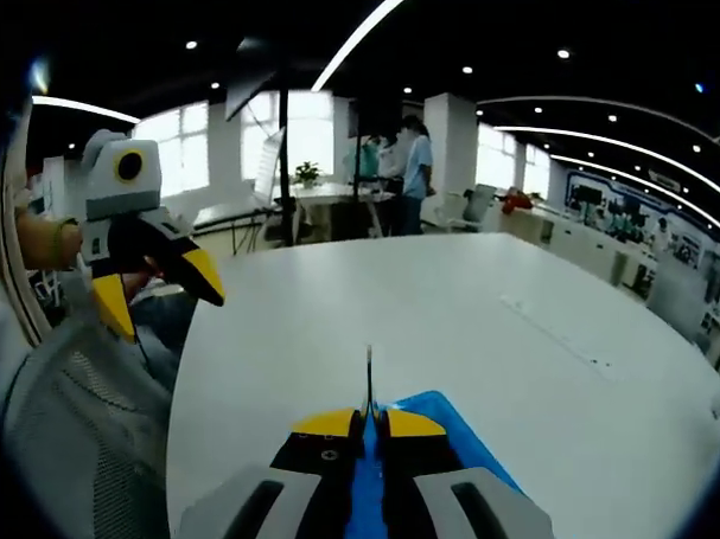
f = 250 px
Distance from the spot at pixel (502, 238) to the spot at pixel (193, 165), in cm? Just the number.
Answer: 437.7
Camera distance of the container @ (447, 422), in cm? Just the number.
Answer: 16.9
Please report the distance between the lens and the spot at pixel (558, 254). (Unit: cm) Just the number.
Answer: 193.2
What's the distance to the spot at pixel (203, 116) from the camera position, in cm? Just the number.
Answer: 297.1
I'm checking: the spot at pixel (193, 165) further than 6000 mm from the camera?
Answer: nope
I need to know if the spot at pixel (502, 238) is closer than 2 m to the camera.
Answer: yep
